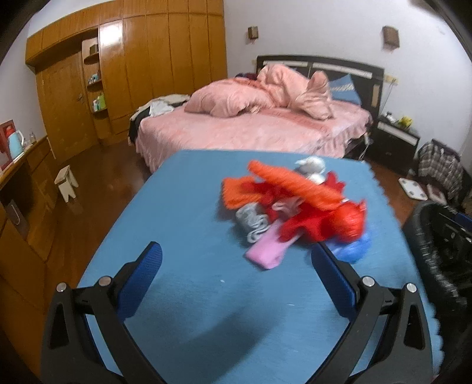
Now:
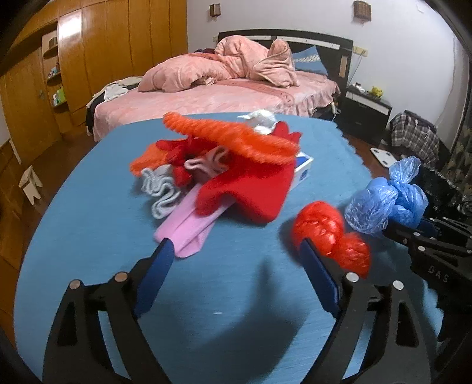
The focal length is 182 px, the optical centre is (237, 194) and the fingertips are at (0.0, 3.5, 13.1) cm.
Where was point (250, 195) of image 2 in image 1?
[314, 230]
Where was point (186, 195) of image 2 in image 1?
[270, 227]
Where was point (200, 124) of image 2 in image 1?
[287, 180]
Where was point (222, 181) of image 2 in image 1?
[297, 219]
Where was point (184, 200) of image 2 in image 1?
[269, 230]
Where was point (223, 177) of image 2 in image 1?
[298, 216]
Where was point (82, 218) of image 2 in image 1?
[167, 235]
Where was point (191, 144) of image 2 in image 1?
[278, 192]
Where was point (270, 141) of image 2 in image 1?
[331, 196]
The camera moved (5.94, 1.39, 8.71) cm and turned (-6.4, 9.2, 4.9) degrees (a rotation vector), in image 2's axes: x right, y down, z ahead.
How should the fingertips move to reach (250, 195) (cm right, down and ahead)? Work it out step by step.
Match in image 1: (314, 230)
Lens distortion: too large to triangulate
Estimated depth ≈ 15.9 cm
Right of the camera = (x - centre x) × depth / focal length = (250 - 237) × 15.9 / 182 = 1.1 cm
Down from the camera = (y - centre y) × depth / focal length = (195 - 194) × 15.9 / 182 = 0.1 cm
From the fingertips = (right, down, depth) - fingertips = (1.1, 0.1, 15.9) - (0.0, 3.5, 13.1) = (1.1, -3.4, 2.8) cm
If I closed now, would that point be between the fingertips? no
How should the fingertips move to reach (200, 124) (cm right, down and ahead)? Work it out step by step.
Match in image 1: (287, 180)
Lens distortion: too large to triangulate
Estimated depth ≈ 15.2 cm
Right of the camera ≈ -3.3 cm
Down from the camera ≈ -6.2 cm
From the fingertips = (right, down, depth) - fingertips = (-3.3, -6.2, 15.2) - (0.0, 3.5, 13.1) = (-3.3, -9.7, 2.1) cm
If I closed now, would that point be between the fingertips? no
